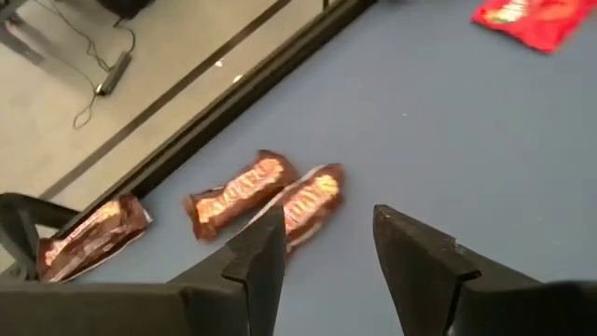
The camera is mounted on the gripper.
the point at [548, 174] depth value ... 20.7cm.
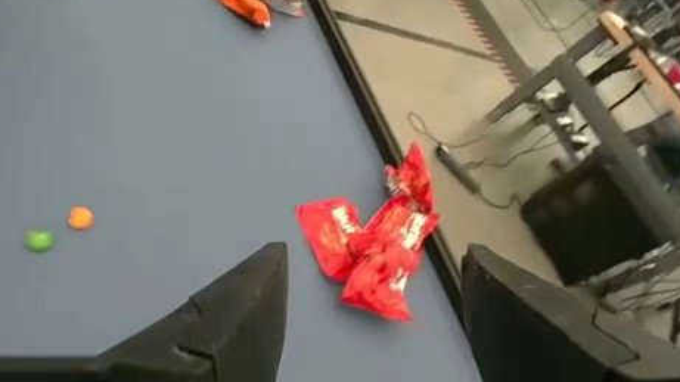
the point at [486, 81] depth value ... 316.8cm.
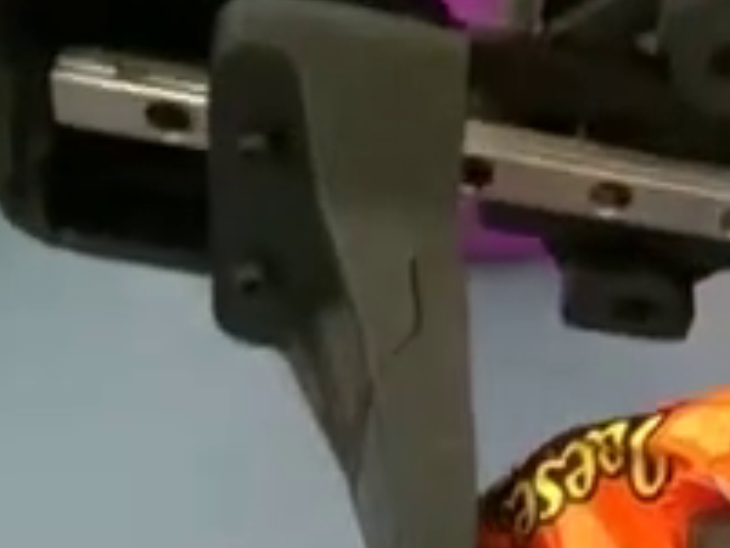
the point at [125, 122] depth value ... 16.6cm.
